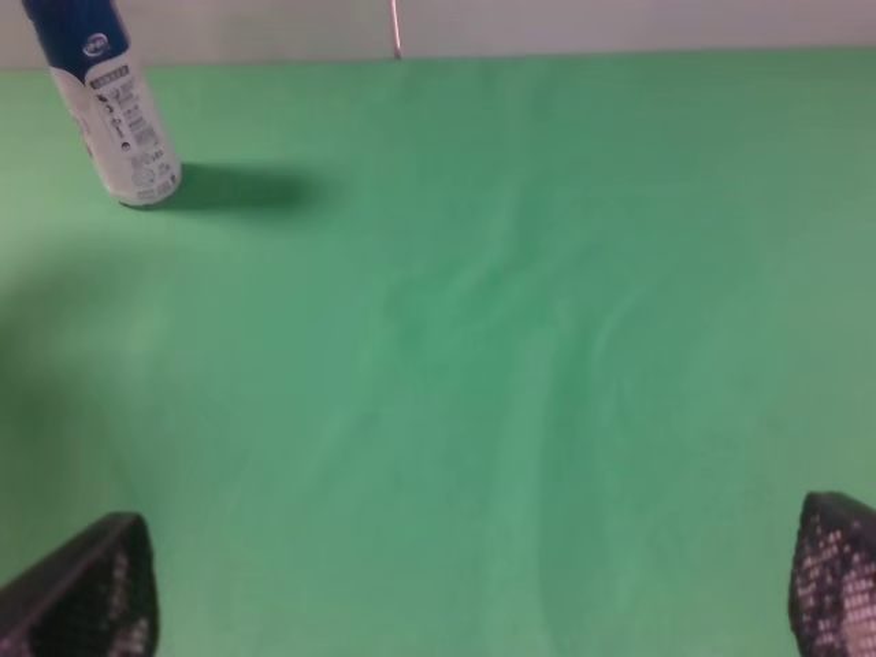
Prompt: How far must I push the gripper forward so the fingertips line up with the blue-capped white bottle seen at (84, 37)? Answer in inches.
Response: 15.2 inches.

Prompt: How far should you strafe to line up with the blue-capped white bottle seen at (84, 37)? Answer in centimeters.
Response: Left: 19.6 centimeters.

